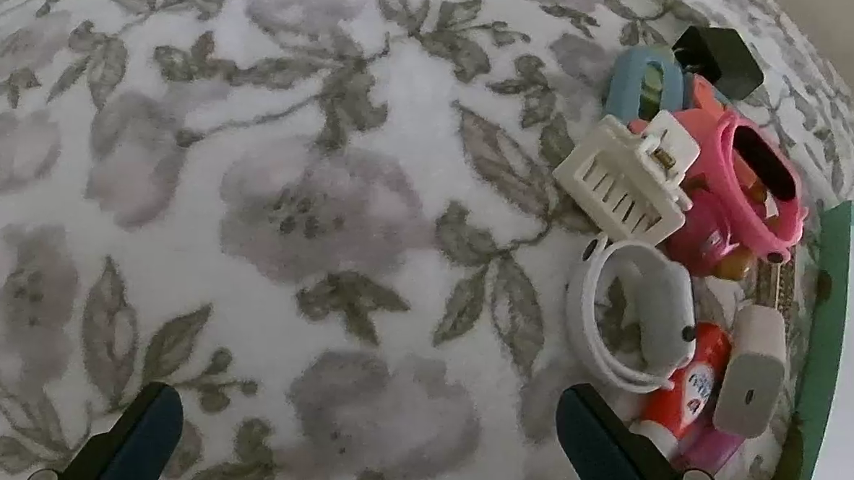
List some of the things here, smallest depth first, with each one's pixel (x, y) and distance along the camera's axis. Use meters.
1. red glue stick: [668, 414], 0.135 m
2. purple plastic object: [712, 448], 0.138 m
3. white headphones: [660, 289], 0.146 m
4. white plastic hair clip: [628, 183], 0.146 m

